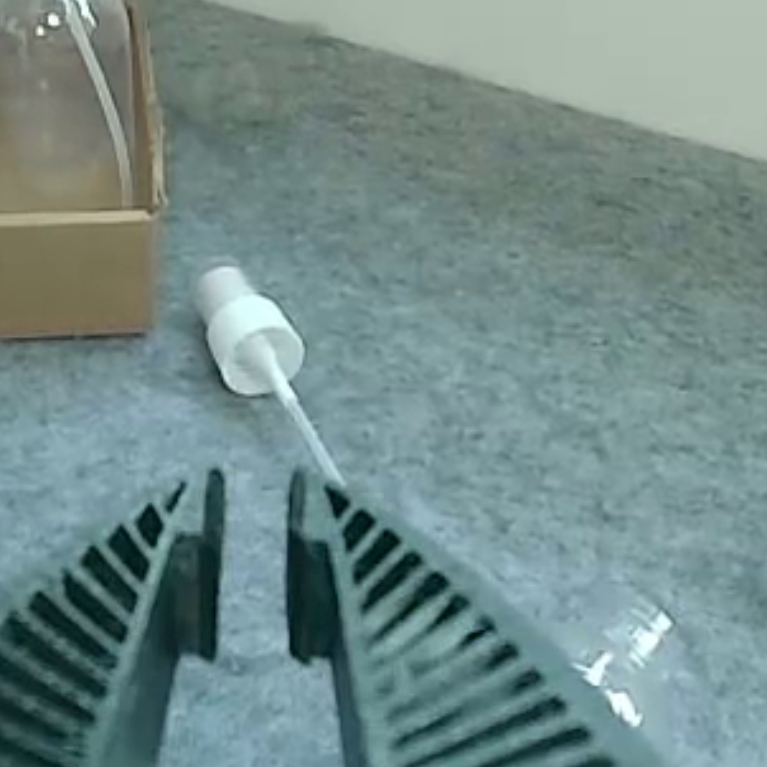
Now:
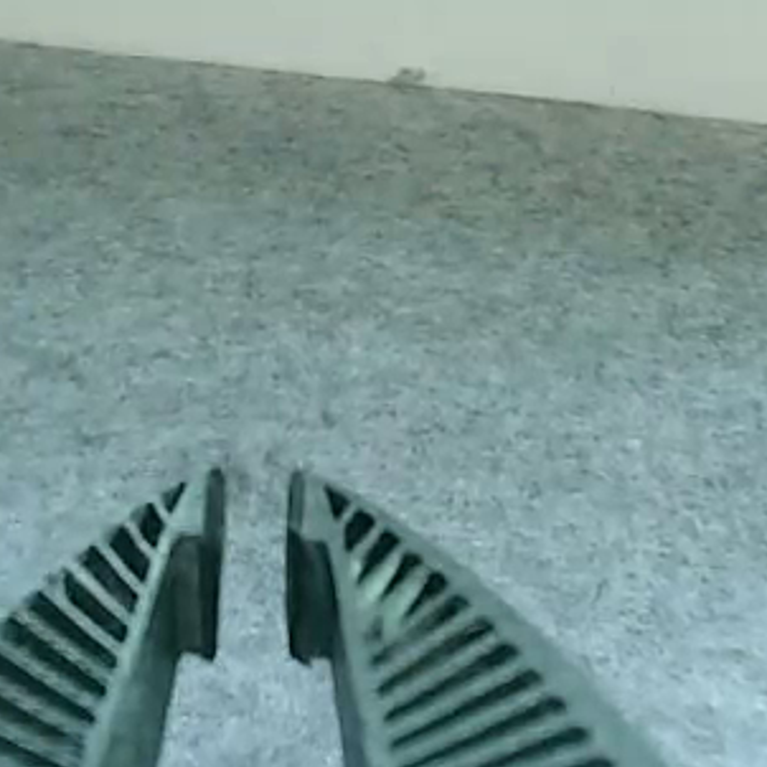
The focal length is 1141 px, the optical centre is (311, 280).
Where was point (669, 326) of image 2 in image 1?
out of view
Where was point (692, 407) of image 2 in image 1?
out of view
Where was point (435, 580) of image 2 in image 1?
on the gripper
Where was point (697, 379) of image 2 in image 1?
out of view
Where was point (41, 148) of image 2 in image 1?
[572, 211]
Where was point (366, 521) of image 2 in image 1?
on the gripper
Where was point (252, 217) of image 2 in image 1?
out of view
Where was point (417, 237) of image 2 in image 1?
out of view
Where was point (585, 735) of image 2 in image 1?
on the gripper
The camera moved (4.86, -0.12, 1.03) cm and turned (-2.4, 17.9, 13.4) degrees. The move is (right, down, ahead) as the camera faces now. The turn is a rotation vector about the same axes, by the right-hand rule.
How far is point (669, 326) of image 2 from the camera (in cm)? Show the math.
In image 1: out of view, so can't triangulate
Depth by eye ≈ 33.9 cm
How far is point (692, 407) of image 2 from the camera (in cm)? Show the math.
In image 1: out of view, so can't triangulate
Depth by eye ≈ 31.1 cm
